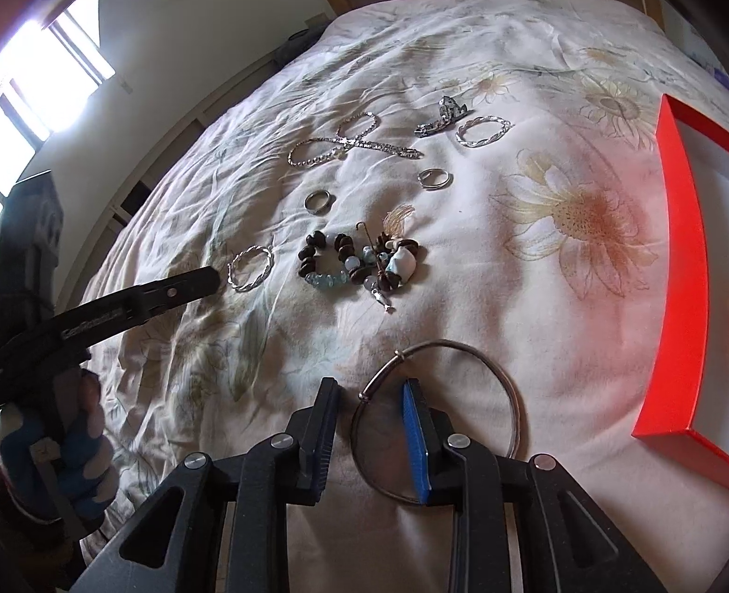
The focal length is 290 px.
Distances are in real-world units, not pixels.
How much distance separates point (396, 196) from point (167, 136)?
153.0 centimetres

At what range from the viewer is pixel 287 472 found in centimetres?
6.5

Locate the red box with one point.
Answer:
(680, 293)

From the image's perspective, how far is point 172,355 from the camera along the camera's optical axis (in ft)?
0.602

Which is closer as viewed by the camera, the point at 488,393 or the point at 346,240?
the point at 488,393

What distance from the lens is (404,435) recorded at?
4.04 inches

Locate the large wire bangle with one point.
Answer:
[500, 375]

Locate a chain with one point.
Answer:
[349, 141]

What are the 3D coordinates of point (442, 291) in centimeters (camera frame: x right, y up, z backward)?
(3.4, 0.2, -12.2)

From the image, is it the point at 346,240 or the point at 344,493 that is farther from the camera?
the point at 346,240

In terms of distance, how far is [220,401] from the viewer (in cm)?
15.1

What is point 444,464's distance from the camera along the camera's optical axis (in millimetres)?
65

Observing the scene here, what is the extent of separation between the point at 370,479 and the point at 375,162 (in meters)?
0.195

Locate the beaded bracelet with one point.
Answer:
(358, 265)

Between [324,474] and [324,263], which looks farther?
[324,263]

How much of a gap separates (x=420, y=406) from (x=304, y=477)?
1.77 inches

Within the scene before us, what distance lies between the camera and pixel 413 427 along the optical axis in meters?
0.083

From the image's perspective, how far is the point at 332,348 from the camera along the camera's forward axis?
13.7 cm

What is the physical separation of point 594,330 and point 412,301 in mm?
80

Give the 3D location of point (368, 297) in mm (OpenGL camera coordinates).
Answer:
(2, -1, -140)

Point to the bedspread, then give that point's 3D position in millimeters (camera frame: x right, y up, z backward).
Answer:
(455,293), at (39, 1, -119)

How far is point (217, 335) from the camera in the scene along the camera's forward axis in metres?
0.175
